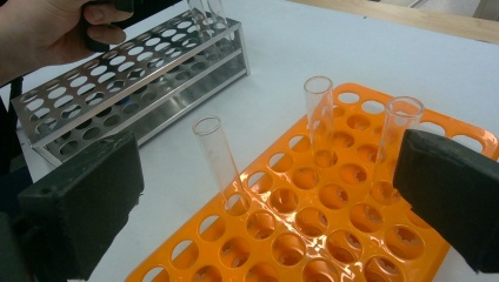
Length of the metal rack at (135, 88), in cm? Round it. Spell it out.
Twenty-four centimetres.
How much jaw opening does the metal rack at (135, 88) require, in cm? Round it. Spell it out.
Eleven centimetres.
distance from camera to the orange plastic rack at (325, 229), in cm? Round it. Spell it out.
Fifteen centimetres.
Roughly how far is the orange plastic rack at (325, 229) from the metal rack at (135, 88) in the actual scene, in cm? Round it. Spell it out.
Twenty-one centimetres.
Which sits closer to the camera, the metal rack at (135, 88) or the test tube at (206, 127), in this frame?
The test tube.
